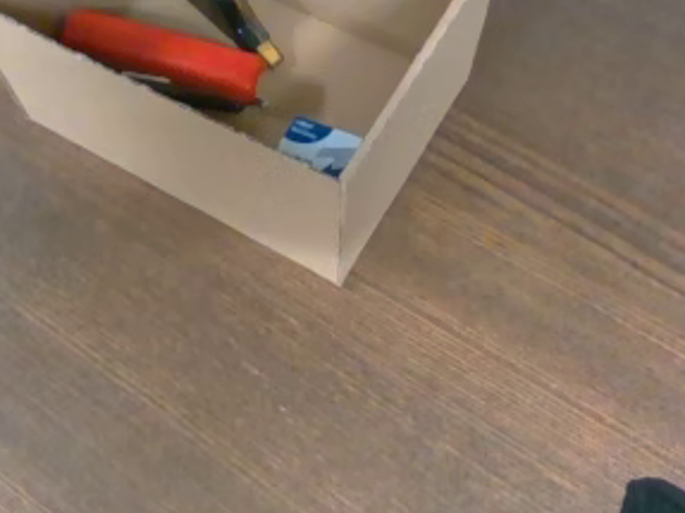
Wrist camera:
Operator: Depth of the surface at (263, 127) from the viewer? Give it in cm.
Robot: The surface at (263, 127) appears at a camera distance of 39.7 centimetres.
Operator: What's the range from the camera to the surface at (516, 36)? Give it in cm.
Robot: The camera is separated from the surface at (516, 36) by 42.0 centimetres.
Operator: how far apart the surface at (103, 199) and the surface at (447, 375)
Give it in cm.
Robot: Between the surface at (103, 199) and the surface at (447, 375), the distance is 18.7 centimetres.
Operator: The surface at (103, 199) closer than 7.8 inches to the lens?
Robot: No
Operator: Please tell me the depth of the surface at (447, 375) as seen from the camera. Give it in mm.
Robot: The estimated depth of the surface at (447, 375) from the camera is 350 millimetres.
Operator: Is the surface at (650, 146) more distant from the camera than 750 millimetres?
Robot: No
